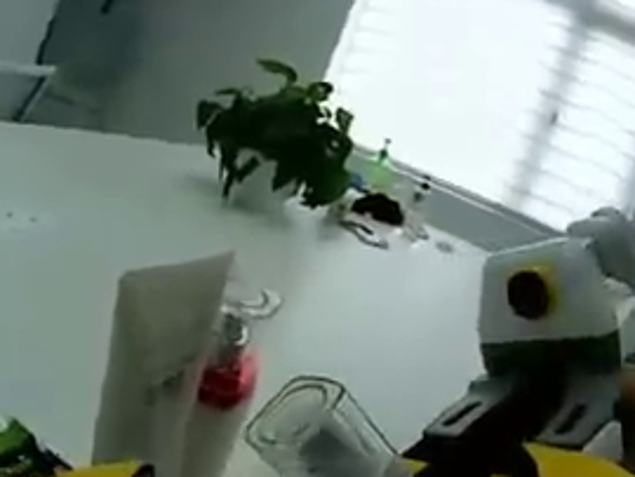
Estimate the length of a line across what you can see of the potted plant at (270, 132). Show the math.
Real size ≈ 33.2 cm
Edge pixels: (203, 132), (346, 132)
Size in the image = 346 - 203 = 143 px
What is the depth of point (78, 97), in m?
3.085
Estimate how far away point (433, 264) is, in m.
1.292
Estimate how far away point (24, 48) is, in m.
2.417
